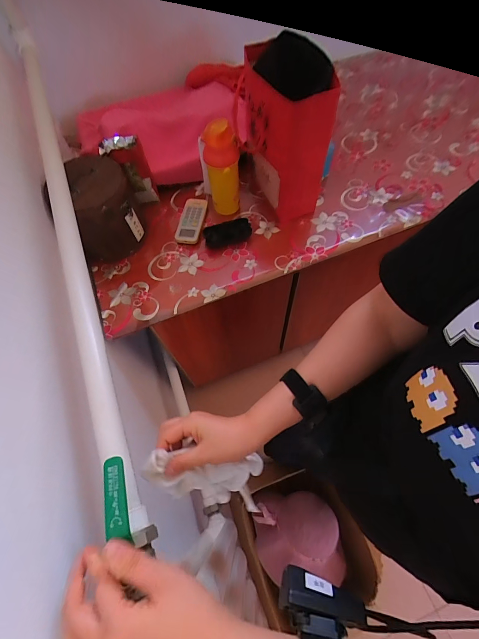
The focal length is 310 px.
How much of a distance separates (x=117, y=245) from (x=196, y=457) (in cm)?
49.0

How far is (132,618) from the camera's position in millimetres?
220

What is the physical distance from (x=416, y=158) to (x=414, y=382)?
0.809 metres

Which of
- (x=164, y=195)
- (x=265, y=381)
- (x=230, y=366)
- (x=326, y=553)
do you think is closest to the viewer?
(x=164, y=195)

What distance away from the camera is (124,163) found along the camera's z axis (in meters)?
0.672

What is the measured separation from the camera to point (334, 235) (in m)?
0.720

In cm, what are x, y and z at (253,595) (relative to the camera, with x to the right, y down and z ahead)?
(3.3, 66.3, 73.8)

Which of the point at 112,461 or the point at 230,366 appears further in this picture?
the point at 230,366

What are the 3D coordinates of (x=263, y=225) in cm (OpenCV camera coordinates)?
(5.7, -22.7, 74.3)

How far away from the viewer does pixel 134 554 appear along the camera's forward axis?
0.799 feet

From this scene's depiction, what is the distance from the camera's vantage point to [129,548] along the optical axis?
9.65 inches

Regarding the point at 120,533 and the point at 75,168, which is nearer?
the point at 120,533

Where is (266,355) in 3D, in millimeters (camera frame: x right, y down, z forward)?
(112, 150, 1291)

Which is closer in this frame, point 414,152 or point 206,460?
point 206,460

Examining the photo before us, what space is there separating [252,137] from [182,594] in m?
0.790

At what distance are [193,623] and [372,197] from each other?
0.822m

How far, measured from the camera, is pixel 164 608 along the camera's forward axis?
0.741ft

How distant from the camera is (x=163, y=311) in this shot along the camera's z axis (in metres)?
0.683

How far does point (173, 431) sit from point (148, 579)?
14.7 cm

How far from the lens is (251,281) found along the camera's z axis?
2.235 ft

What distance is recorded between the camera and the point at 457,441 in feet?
0.683

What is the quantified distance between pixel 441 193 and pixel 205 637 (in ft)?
2.945

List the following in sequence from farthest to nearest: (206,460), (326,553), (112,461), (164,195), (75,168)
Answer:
(326,553)
(164,195)
(75,168)
(206,460)
(112,461)
